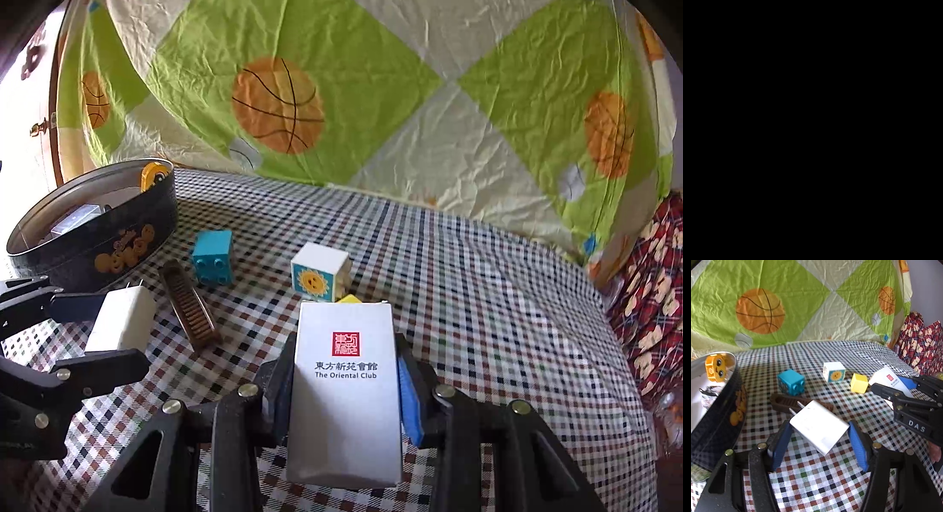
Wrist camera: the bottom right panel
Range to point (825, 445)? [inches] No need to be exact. 4 inches
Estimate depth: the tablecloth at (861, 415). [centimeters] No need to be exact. 18 centimeters
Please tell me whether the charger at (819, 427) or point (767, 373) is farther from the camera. point (767, 373)
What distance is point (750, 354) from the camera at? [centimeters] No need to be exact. 32 centimeters
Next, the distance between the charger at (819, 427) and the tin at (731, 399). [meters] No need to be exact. 0.11 meters
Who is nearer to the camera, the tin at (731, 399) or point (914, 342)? the tin at (731, 399)
